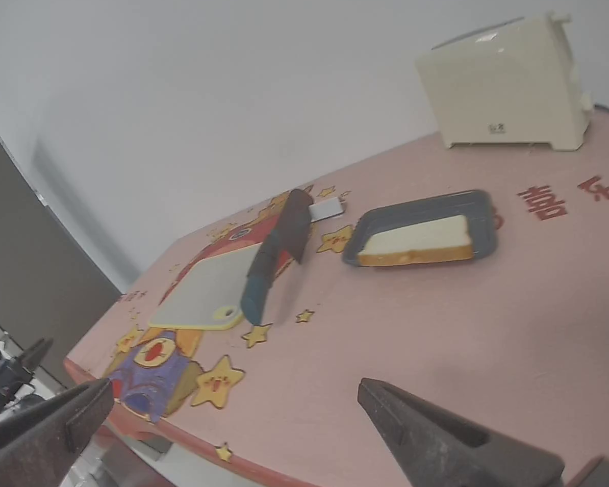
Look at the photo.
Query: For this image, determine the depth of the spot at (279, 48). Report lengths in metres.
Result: about 0.496 meters
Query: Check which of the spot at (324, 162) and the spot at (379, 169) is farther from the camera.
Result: the spot at (324, 162)
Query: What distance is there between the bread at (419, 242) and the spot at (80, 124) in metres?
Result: about 1.068 meters
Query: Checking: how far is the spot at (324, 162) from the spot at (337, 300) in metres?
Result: about 0.446 meters
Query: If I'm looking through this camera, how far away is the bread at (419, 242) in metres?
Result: about 0.242 meters
